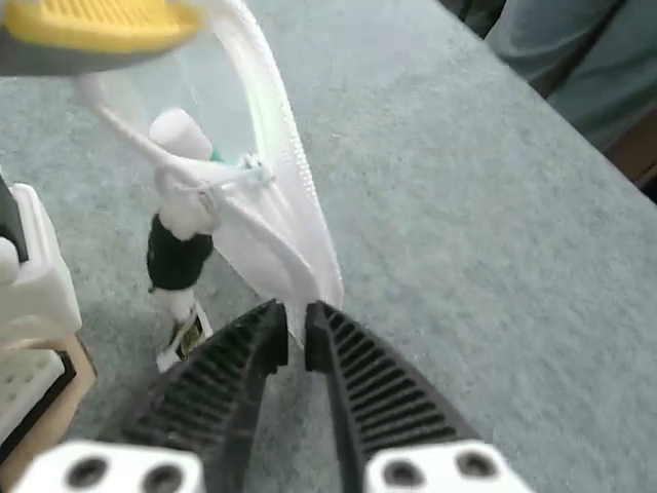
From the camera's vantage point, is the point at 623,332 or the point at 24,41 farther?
the point at 623,332

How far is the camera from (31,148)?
34.0cm

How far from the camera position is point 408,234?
0.369 m

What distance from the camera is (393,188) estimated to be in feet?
1.284

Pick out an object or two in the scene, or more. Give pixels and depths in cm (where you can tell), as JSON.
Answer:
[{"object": "white block", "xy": [31, 298]}, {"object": "black bead charm", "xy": [177, 256], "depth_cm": 17.7}, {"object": "white-capped stick", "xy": [180, 135]}]

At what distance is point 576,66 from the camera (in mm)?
864

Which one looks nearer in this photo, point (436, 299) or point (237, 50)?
point (237, 50)

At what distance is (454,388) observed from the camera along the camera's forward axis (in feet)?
1.013

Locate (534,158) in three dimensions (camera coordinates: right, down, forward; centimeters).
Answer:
(20.4, -8.1, 45.1)

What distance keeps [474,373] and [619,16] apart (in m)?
0.738

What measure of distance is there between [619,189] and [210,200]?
1.465 ft

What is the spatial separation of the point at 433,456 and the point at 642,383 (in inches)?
13.72

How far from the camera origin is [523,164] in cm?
44.3

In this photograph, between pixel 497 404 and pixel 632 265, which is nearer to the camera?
pixel 497 404

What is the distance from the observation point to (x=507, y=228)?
395mm

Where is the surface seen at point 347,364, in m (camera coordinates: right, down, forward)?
(0.006, 0.028, 0.109)

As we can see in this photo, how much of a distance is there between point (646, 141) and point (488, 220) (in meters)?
0.870

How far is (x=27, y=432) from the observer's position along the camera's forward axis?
0.723 feet
